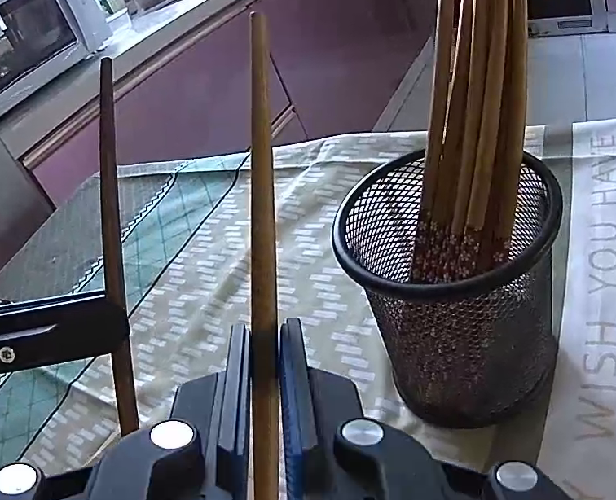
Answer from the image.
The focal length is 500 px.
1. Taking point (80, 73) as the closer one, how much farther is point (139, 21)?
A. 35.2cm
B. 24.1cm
A
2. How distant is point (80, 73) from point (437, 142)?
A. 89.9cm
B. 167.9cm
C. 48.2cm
A
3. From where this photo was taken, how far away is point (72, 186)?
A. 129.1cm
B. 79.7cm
B
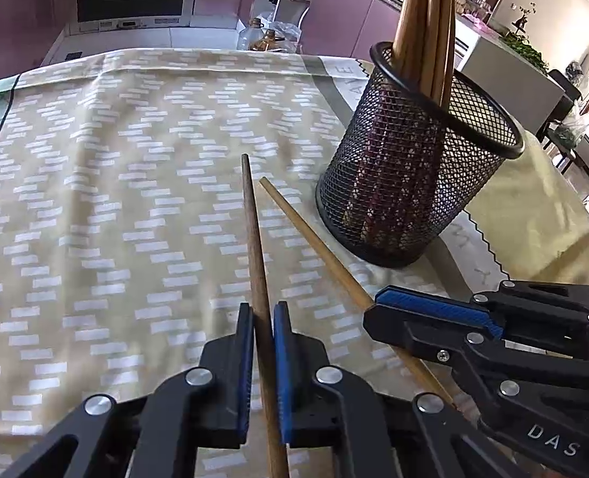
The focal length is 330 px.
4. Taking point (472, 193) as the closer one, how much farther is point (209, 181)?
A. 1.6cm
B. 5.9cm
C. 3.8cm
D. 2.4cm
C
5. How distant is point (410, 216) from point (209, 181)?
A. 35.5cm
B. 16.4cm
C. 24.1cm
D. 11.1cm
D
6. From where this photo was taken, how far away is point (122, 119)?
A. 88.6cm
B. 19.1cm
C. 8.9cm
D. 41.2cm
B
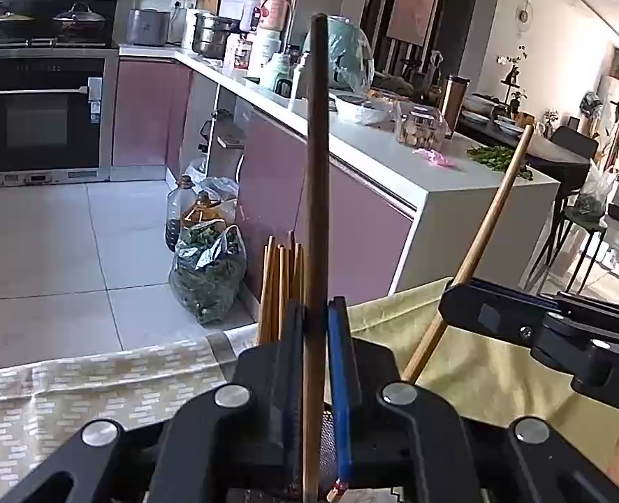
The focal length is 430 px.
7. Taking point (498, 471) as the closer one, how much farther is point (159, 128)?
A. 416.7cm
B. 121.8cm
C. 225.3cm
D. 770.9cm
C
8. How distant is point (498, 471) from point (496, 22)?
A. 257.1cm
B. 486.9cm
B
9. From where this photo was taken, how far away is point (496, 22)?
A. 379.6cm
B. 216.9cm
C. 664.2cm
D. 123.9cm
A
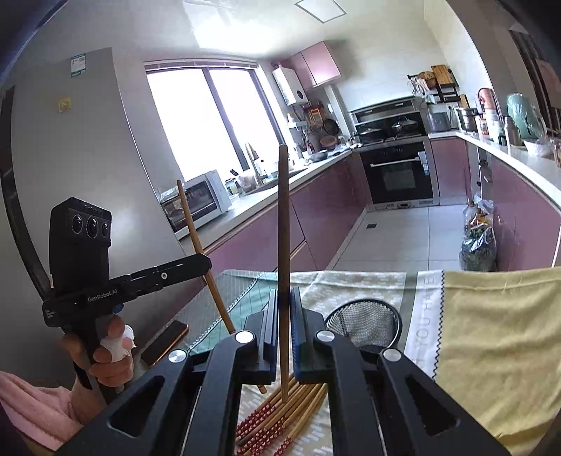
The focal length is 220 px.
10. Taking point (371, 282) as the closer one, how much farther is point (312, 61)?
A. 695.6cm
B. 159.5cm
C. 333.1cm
B
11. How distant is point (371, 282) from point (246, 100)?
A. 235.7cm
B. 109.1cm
A
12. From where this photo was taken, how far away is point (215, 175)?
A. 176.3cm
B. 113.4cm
B
